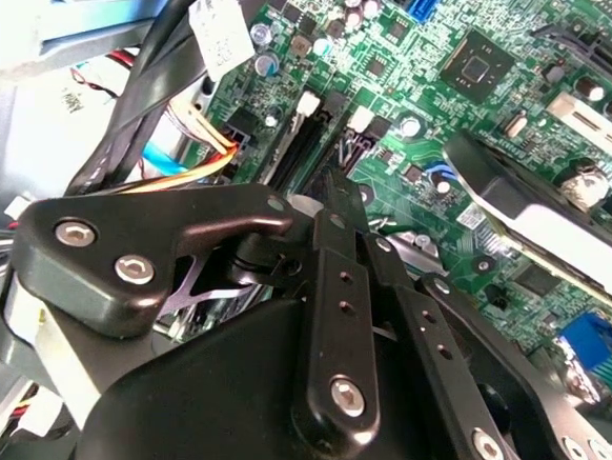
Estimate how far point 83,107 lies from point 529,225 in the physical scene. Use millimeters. 147 mm
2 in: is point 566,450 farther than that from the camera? Yes
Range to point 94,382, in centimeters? 6.5 cm
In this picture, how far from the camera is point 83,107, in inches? 5.4 in
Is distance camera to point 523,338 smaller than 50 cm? Yes
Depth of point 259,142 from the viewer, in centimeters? 18.6 cm
